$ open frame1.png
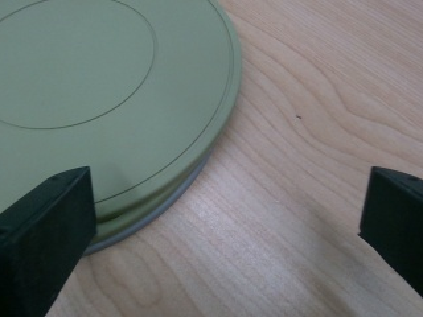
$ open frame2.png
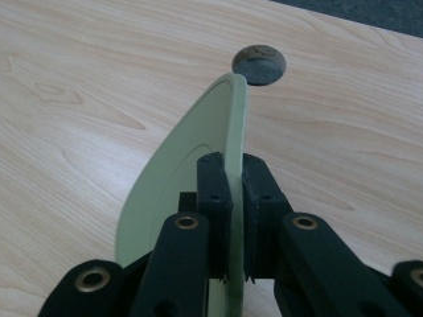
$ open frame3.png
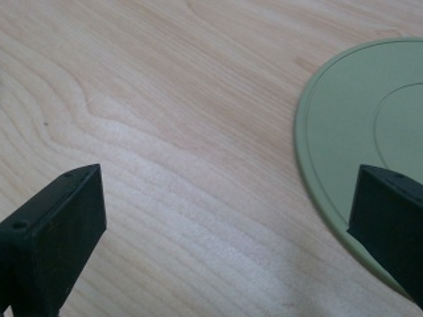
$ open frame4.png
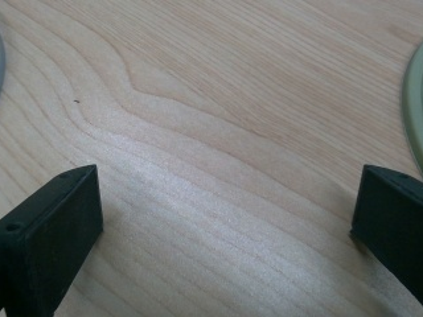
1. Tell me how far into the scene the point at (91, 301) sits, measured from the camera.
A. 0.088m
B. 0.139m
A
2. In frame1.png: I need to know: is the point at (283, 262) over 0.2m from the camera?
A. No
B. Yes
A
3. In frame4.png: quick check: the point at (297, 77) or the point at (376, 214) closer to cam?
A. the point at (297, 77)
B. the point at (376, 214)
B
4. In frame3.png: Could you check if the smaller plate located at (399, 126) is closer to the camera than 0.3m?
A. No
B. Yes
B
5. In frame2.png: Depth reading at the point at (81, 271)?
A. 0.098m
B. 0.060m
B
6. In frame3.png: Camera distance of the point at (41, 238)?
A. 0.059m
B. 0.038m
A
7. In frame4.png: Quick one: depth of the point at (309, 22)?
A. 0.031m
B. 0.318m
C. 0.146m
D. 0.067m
C
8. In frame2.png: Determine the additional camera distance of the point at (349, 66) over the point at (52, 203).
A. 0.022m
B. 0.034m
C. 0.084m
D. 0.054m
B
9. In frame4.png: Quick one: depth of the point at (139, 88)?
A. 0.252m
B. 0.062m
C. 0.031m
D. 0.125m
D
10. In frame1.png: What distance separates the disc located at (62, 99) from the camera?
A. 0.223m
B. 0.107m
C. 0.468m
B
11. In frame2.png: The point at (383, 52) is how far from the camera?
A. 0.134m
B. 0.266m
B
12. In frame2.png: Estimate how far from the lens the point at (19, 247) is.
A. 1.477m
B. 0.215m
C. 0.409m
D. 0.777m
B
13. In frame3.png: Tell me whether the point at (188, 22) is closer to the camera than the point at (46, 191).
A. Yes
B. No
B
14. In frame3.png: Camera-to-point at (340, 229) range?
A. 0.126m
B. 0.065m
A
